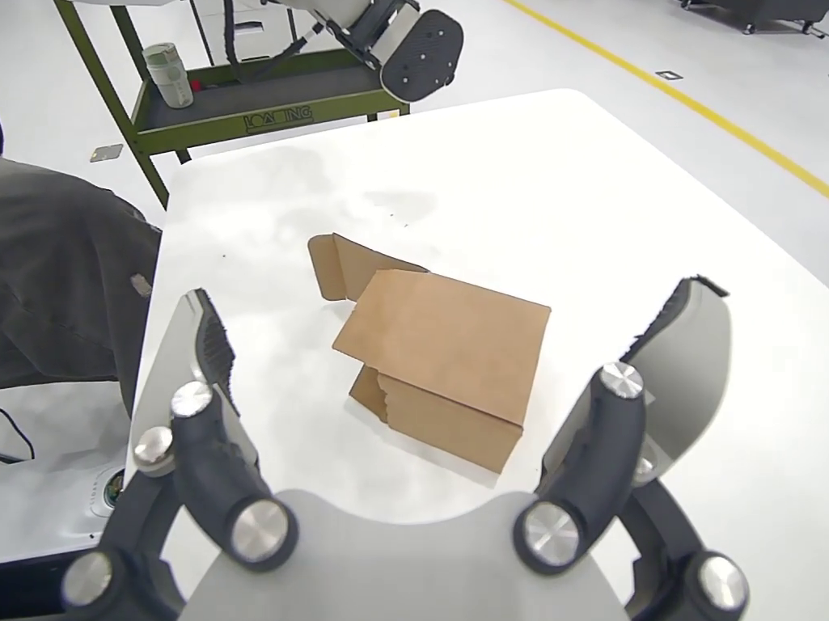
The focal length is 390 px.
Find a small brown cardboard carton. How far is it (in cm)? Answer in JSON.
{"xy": [448, 353], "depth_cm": 22.2}
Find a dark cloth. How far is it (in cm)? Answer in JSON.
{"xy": [35, 268], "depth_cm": 43.4}
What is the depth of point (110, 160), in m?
1.622
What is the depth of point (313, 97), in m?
0.985
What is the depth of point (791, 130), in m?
1.777
